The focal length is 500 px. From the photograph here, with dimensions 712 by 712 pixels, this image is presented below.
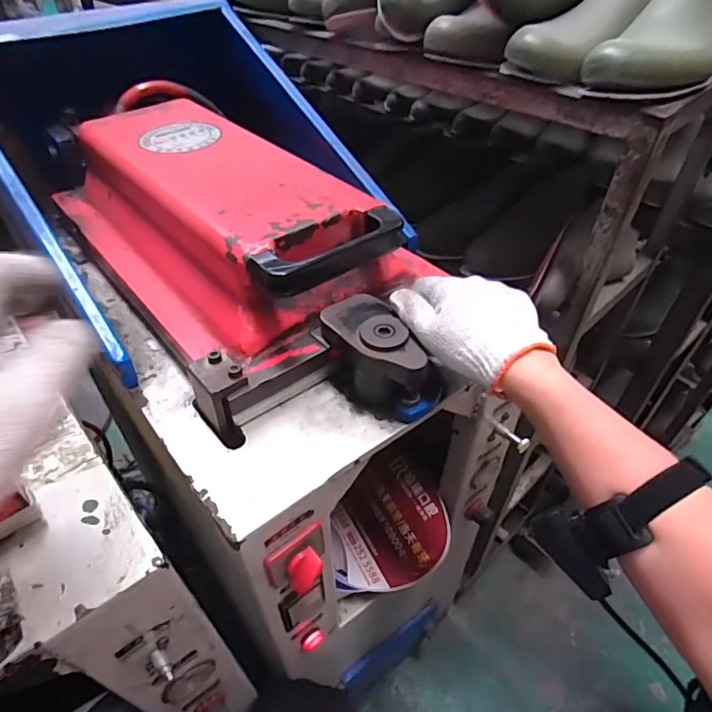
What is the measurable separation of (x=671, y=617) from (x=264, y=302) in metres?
0.397

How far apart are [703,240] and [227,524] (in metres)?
0.759

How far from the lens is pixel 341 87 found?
1.208 m

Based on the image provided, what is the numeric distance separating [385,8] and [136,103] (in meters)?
0.373

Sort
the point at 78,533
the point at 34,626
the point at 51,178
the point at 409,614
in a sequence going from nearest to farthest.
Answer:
the point at 34,626 → the point at 78,533 → the point at 51,178 → the point at 409,614

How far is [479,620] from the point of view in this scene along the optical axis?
1121 mm

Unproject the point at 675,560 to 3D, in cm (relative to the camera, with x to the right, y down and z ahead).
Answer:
(20.2, 13.1, 30.6)

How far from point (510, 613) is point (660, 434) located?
0.612 metres

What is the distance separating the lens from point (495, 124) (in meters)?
0.946

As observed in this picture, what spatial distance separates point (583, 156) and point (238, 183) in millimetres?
619

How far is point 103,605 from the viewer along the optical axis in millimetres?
341

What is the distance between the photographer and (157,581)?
36.3cm

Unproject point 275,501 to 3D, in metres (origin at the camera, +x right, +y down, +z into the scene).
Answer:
(-0.067, 0.122, 0.399)

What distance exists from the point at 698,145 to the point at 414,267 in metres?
0.442

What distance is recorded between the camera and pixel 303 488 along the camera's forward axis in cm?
40.8

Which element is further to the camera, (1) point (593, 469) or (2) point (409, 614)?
(2) point (409, 614)

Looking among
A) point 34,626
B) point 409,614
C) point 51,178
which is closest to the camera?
point 34,626

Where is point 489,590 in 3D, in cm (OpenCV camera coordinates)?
(32.2, 56.7, 114.9)

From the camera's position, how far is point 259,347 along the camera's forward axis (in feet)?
1.520

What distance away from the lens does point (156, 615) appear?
39.0 cm

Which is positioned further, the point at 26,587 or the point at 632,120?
the point at 632,120

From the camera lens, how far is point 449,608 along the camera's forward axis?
109.1cm

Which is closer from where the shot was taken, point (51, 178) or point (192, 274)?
point (192, 274)
